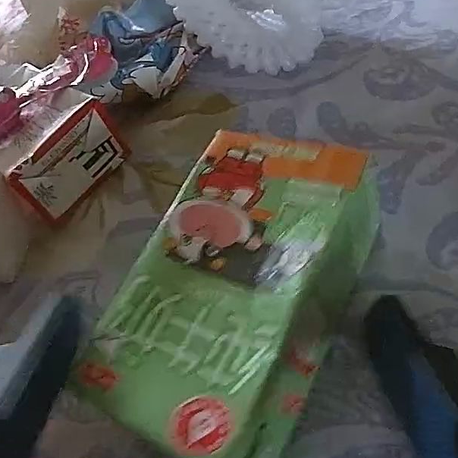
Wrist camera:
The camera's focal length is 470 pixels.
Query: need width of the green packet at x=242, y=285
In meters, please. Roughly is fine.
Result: 0.05 meters wide.
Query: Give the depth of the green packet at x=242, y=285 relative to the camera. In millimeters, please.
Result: The camera is 93 millimeters from the green packet at x=242, y=285.
